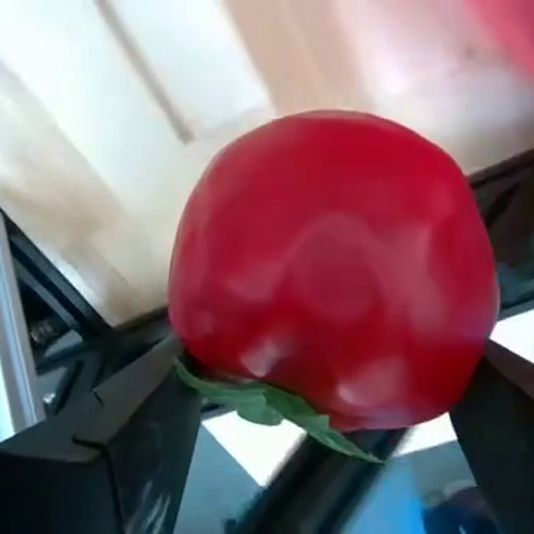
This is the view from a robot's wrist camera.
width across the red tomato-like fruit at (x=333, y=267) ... 6.1 cm
